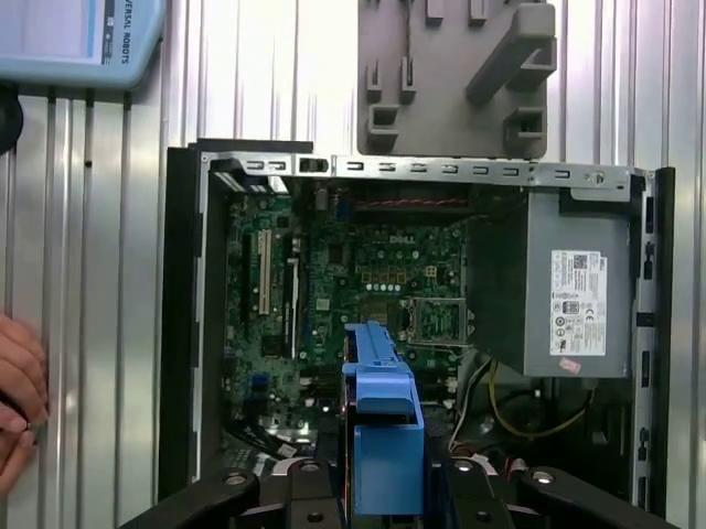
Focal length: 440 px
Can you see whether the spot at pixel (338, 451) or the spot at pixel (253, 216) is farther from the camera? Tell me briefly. The spot at pixel (253, 216) is the farther one.
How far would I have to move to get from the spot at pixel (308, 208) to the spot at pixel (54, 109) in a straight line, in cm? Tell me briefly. Roughly 29.9cm in a straight line.
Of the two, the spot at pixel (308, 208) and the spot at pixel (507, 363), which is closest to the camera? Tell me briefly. The spot at pixel (507, 363), it seems.
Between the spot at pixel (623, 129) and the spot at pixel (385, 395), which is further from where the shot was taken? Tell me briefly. The spot at pixel (623, 129), I'd say.
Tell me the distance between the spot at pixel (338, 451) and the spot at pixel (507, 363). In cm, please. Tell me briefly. About 25.3cm apart.
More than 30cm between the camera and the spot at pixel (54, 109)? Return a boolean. true
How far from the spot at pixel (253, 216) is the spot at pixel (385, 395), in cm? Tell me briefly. My estimate is 35.0cm.
